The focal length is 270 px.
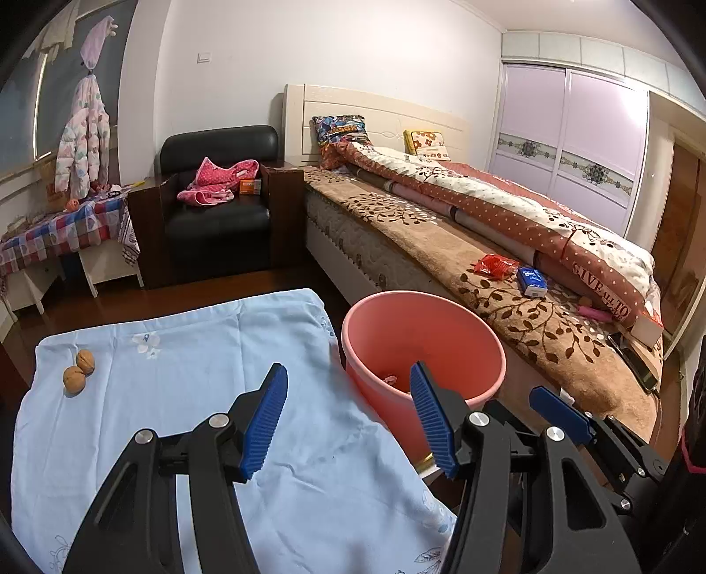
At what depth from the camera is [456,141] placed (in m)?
2.182

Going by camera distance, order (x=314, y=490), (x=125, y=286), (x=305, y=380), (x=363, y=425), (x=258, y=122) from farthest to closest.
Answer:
(x=258, y=122)
(x=125, y=286)
(x=305, y=380)
(x=363, y=425)
(x=314, y=490)

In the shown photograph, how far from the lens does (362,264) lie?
93.4cm

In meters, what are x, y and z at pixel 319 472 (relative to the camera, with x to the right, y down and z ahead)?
(-0.030, 0.163, 0.218)

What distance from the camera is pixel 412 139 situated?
1897 mm

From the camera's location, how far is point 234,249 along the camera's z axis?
1.290 metres

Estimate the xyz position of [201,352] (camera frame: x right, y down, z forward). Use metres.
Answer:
(-0.200, 0.070, 0.322)

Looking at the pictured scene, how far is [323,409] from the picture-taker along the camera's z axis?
0.281 m

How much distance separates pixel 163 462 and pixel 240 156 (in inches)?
71.57

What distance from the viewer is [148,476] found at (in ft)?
0.152

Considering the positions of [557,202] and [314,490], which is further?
[557,202]

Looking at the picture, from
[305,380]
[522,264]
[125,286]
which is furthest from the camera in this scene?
[125,286]

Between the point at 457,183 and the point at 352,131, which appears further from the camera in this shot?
the point at 352,131

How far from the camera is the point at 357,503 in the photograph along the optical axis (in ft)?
0.639

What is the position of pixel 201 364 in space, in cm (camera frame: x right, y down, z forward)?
(-19.3, 8.3, 30.8)

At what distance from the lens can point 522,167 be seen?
2247mm

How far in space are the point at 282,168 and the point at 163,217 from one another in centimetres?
65.4

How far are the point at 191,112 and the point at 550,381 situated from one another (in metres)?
2.224

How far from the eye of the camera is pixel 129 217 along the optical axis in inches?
37.17

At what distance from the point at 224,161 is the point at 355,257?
1162 mm

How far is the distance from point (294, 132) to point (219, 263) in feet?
3.452

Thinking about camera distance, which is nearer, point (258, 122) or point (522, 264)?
point (522, 264)

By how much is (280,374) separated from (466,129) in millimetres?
2938
